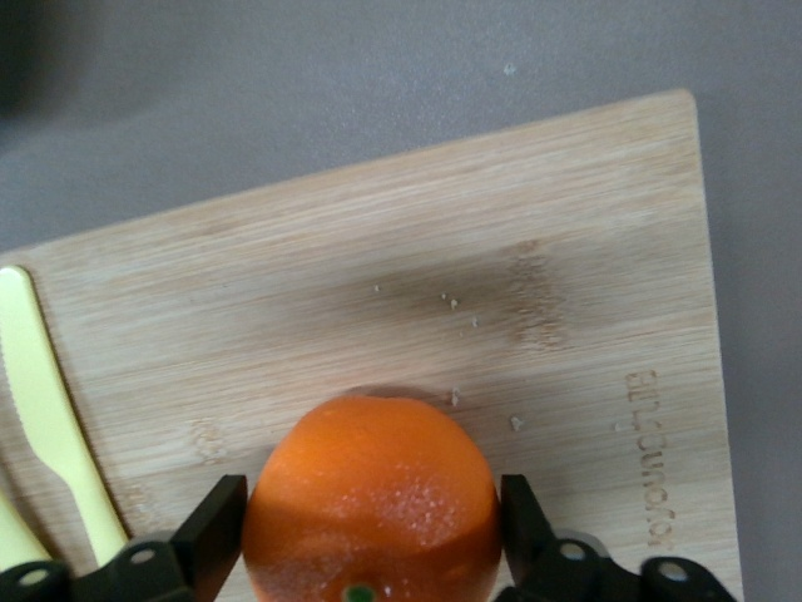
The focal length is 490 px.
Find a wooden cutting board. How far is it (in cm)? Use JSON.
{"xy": [500, 251], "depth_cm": 15.3}
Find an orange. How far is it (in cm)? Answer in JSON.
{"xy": [376, 503], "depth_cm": 12.1}
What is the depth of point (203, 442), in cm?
17.6
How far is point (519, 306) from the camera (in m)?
0.157
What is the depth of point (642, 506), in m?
0.170
